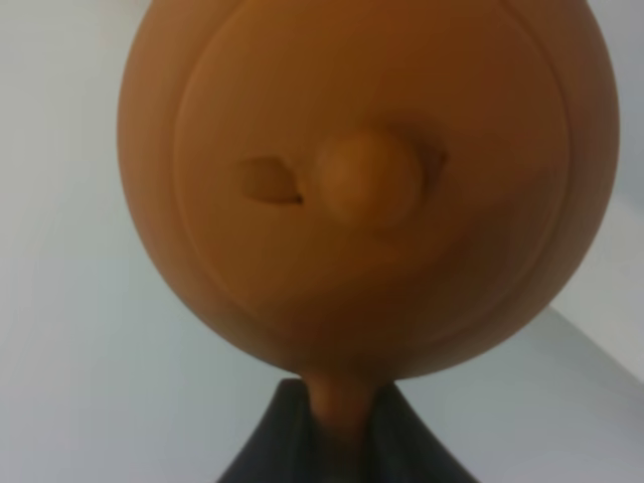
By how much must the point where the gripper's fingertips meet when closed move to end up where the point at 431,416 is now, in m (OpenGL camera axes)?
(0.052, -0.062, -0.207)

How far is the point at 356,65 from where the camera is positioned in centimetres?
8.8

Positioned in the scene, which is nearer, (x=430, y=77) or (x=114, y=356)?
(x=430, y=77)

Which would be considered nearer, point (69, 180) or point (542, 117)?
point (542, 117)

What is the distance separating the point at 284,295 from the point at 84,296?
0.907ft

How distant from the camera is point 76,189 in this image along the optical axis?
13.39 inches

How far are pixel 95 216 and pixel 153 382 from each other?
98 mm

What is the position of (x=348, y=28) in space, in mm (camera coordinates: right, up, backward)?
(3, 31, -86)

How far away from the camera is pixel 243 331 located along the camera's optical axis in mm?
104

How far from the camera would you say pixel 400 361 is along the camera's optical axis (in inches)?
4.17

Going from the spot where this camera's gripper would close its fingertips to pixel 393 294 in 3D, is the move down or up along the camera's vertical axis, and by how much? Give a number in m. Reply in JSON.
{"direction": "up", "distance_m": 0.022}

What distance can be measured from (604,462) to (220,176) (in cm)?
29.7

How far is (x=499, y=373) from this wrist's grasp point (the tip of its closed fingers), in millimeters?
223

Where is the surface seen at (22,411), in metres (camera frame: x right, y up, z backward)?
(-0.172, -0.093, -0.348)

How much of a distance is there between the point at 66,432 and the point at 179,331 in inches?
3.38

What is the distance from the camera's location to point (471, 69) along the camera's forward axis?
0.090 m

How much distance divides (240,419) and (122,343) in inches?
3.10

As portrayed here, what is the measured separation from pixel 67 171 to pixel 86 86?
1.88 inches

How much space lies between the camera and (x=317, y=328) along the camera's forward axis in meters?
0.101

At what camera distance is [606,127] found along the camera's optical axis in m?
0.098

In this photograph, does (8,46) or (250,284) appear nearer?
(250,284)

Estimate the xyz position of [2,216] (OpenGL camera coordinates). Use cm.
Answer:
(-18.0, 1.6, -34.1)

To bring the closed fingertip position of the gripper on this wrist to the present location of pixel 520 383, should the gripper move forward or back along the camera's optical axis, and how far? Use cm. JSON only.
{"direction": "forward", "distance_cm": 19.9}

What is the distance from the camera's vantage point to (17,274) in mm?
343

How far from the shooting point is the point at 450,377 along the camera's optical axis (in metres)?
0.330
